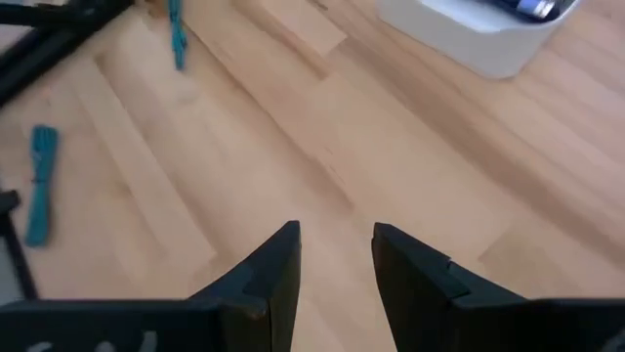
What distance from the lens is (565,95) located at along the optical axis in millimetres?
306

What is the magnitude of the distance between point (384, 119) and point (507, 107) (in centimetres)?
12.1

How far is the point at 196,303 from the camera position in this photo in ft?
0.114

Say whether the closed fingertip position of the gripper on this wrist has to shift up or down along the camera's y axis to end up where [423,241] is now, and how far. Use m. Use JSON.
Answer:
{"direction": "down", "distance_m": 0.039}

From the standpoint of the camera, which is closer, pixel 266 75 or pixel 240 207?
pixel 240 207

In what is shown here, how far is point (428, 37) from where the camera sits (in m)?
0.347

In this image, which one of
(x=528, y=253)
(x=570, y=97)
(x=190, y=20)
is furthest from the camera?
(x=190, y=20)

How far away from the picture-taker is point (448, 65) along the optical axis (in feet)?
1.126

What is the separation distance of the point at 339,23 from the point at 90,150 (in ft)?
1.186

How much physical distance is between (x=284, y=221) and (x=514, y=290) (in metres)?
0.213

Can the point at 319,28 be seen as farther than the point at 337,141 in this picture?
Yes

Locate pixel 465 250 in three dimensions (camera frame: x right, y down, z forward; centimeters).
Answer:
(13.7, 6.5, 28.2)

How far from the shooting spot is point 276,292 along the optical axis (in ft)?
0.207

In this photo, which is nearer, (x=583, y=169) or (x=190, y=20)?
(x=583, y=169)

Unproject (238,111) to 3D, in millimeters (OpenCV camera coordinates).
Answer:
(-88, -80, 382)

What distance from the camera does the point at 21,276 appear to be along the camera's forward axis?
0.372 meters

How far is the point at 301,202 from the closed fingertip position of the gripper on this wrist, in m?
0.220

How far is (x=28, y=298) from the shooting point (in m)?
0.360

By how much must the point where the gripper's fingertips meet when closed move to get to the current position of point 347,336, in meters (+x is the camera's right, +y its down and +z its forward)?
(0.021, 0.122, 0.170)

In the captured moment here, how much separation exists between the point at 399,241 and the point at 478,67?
31.1cm

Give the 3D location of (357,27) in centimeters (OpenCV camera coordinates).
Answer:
(5.6, -18.3, 38.4)

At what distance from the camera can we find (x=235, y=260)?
323mm

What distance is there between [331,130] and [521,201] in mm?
195

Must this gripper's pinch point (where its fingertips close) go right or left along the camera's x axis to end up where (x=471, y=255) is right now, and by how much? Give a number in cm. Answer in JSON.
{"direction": "right", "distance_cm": 13.1}

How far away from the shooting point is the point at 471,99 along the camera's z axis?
1.067ft

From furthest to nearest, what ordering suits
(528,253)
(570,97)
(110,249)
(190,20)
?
(190,20), (110,249), (570,97), (528,253)
